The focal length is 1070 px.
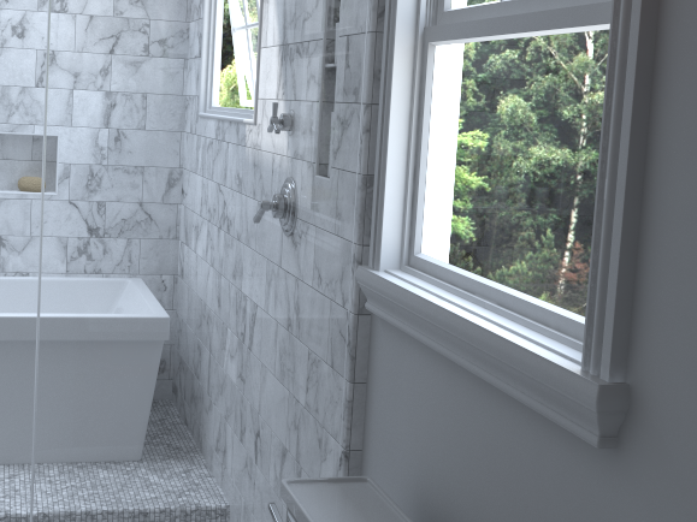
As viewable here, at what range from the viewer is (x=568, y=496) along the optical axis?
1.67 metres

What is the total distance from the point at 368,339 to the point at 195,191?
4089 millimetres

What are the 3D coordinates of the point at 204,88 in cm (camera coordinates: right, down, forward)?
(-91, -109, 662)

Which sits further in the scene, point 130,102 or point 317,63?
point 130,102

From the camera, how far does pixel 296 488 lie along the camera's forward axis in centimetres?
217

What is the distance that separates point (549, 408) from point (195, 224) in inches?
191

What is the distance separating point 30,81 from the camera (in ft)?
20.9

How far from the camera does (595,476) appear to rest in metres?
1.60

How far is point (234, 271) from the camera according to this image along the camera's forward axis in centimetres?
574

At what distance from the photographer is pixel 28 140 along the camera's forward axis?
6.35 meters

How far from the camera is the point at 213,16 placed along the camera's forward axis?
6.77 m

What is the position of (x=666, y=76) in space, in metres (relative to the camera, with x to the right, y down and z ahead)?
(0.42, -0.24, 1.44)

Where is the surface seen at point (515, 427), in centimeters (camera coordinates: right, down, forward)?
(28, 28, 183)

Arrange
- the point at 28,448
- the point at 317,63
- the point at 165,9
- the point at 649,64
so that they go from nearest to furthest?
the point at 649,64 → the point at 28,448 → the point at 317,63 → the point at 165,9

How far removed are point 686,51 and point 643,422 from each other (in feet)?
1.63

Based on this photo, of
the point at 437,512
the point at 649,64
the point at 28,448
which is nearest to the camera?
the point at 649,64

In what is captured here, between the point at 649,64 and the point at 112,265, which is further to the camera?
the point at 112,265

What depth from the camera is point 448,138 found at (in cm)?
484

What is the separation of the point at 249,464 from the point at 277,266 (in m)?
0.99

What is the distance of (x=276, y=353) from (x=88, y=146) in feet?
6.76

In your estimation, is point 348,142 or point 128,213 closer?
point 348,142

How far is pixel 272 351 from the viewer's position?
5280 millimetres

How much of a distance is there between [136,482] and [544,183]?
8.45 m
